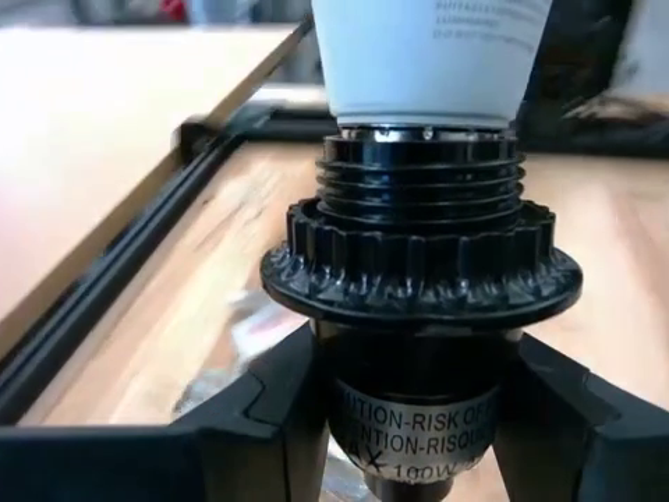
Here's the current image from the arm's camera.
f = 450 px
* **depth at the point at (x=470, y=257):** 2.5 in
* **the point at (x=409, y=159) / the ribbed black screw socket at pixel (x=423, y=272) distance:** 0.7 in
* **the point at (x=409, y=159) distance to camera:** 2.6 in
* **depth of the ribbed black screw socket at pixel (x=423, y=272):** 2.5 in
* **the point at (x=583, y=214) z distance from camera:** 16.2 in
* **the point at (x=569, y=165) to the point at (x=583, y=214) straight line:** 3.4 in
* **the point at (x=569, y=165) camera depth:** 18.7 in
